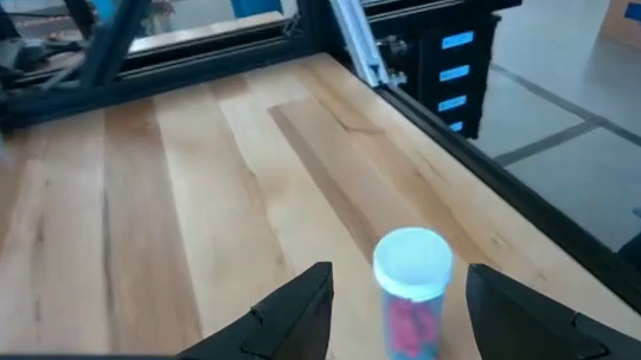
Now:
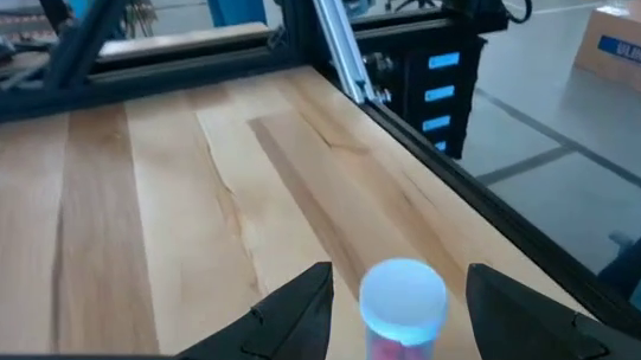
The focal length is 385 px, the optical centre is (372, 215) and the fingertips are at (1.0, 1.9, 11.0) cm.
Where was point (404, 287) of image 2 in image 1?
[413, 252]
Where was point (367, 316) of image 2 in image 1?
[381, 278]
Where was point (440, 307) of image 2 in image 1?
[447, 267]
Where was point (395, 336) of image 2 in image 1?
[406, 294]
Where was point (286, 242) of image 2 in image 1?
[307, 220]
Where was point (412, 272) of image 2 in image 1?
[422, 239]
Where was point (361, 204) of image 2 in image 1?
[377, 182]
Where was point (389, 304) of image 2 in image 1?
[400, 267]
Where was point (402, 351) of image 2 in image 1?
[414, 310]
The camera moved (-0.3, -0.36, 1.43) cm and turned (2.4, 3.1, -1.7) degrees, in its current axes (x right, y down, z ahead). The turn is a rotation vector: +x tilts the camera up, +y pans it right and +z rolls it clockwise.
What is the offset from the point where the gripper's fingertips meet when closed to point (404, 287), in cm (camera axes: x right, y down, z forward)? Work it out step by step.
In image 1: (413, 252)
Lens distortion: small
Without the rotation = (413, 252) rotated by (-2.4, -3.1, 1.7) degrees = (391, 269)
Disparity in y = 269 - 287 = -18 px
Pixels from centre = 269 - 215 = 54 px
Depth = (focal length · move down - pixels from centre · move ahead) / disparity = (385 · (-0.36) - 54 · 1.43) / (-18) = (-138.6 - 77.22) / (-18) = -215.82 / (-18) = 12.0 cm
Right of the camera = (x - centre x) · depth / focal length = (404 - 372) · 12.0 / 385 = 1.0 cm
Down from the camera = (y - centre y) · depth / focal length = (287 - 215) · 12.0 / 385 = 2.2 cm
From the fingertips = (right, down, depth) - fingertips = (1.0, 2.2, 12.0) - (1.0, 1.9, 11.0) = (0.0, 0.3, 1.0) cm
Between the fingers? maybe
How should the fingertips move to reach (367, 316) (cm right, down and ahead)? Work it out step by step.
In image 1: (381, 278)
Lens distortion: small
Without the rotation = (381, 278) rotated by (-2.4, -3.1, 1.7) degrees = (358, 295)
Disparity in y = 295 - 316 = -21 px
Pixels from centre = 295 - 215 = 80 px
Depth = (focal length · move down - pixels from centre · move ahead) / disparity = (385 · (-0.36) - 80 · 1.43) / (-21) = (-138.6 - 114.4) / (-21) = -253 / (-21) = 12.0 cm
Right of the camera = (x - centre x) · depth / focal length = (367 - 372) · 12.0 / 385 = -0.2 cm
Down from the camera = (y - centre y) · depth / focal length = (316 - 215) · 12.0 / 385 = 3.1 cm
From the fingertips = (right, down, depth) - fingertips = (-0.2, 3.1, 12.0) - (1.0, 1.9, 11.0) = (-1.2, 1.2, 1.0) cm
Between the fingers? maybe
